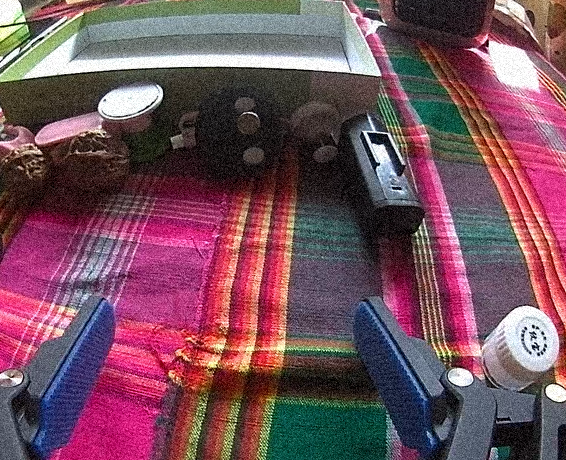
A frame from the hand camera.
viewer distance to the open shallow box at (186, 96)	18.5 cm.
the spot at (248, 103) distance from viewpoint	17.2 cm.
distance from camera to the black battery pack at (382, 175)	14.9 cm.
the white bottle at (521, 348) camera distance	10.3 cm.
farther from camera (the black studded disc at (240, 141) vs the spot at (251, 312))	The black studded disc at (240, 141).
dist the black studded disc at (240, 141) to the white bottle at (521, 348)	14.6 cm.
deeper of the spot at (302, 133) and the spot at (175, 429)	The spot at (302, 133).
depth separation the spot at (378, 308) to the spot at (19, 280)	2.0 cm.
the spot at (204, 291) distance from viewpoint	13.3 cm.
